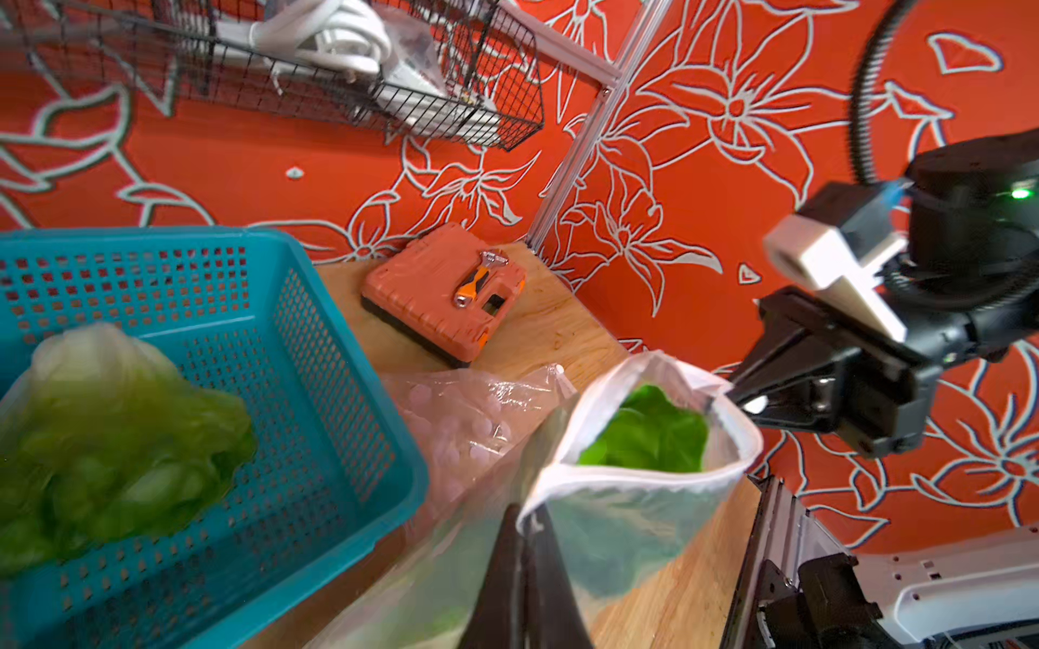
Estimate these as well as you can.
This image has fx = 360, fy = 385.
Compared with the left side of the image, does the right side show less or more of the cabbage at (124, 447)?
less
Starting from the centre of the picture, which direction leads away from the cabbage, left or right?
right
